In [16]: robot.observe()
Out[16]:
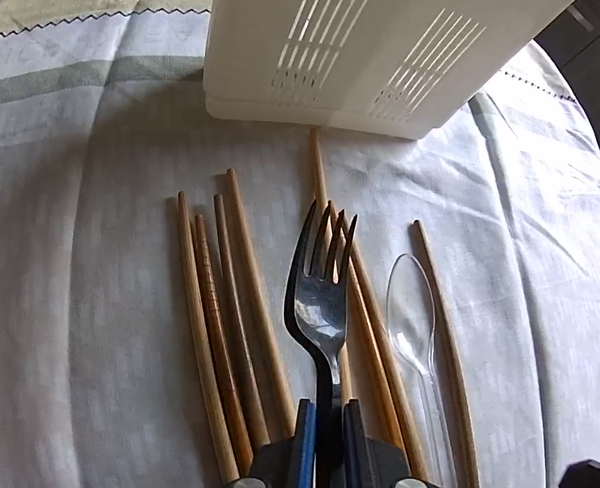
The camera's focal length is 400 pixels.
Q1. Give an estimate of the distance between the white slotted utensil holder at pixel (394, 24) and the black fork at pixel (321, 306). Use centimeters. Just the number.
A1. 11.8

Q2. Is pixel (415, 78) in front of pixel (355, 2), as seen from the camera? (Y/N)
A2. N

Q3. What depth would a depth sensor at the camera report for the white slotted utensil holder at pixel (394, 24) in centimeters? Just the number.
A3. 14.2

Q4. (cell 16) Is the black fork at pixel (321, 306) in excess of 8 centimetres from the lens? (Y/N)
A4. Y

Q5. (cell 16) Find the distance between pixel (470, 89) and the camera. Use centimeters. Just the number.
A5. 18.3

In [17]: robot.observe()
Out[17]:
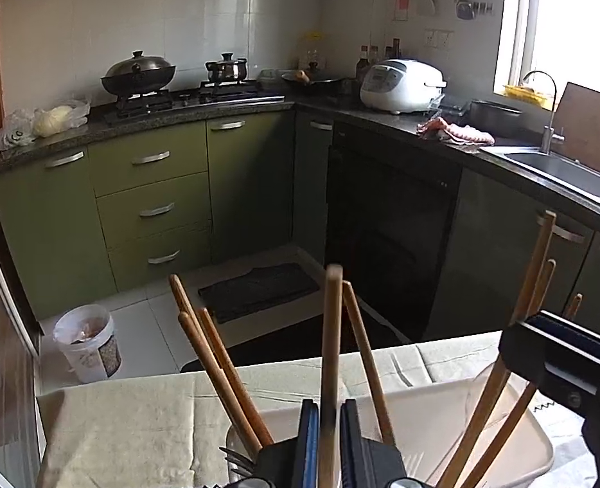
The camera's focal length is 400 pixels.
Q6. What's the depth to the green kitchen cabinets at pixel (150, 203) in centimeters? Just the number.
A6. 151.3

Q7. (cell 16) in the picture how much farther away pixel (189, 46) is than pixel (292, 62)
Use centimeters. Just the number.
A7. 5.2

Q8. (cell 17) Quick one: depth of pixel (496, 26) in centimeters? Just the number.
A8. 128.3

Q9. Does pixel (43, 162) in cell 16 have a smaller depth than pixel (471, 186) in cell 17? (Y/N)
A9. Y

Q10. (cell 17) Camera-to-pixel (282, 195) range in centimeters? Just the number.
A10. 183.0

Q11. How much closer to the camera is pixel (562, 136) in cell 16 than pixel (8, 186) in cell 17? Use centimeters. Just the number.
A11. 84.8

